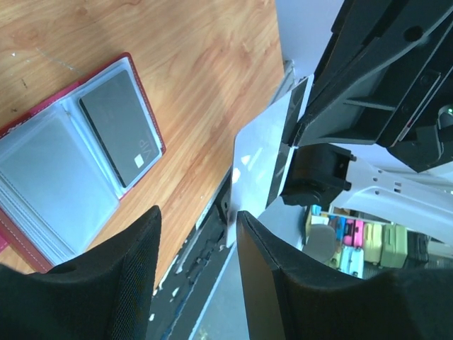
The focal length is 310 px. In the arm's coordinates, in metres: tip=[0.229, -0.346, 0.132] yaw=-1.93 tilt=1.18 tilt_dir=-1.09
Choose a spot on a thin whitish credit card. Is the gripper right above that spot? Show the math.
Thin whitish credit card: pixel (256, 166)
Spot straight below the gripper: (62, 187)
Error right in the picture ~ 0.008 m
Error up in the picture ~ 0.022 m
Picture right, in the arm's axes = (cos(yaw), sin(yaw)) = (cos(-1.93), sin(-1.93)) = (-0.352, -0.936)
Picture up, in the arm's axes = (-sin(yaw), cos(yaw)) = (0.936, -0.352)
Move = error right * picture right + error up * picture up = 0.008 * (-0.352, -0.936) + 0.022 * (0.936, -0.352) = (0.018, -0.015) m
Goal = tip + move = (0.229, -0.346) + (0.018, -0.015) = (0.247, -0.361) m
Distance to move = sqrt(0.018**2 + (-0.015)**2) = 0.023 m
Lined up (within 0.02 m)? 0.023 >= 0.02, so no
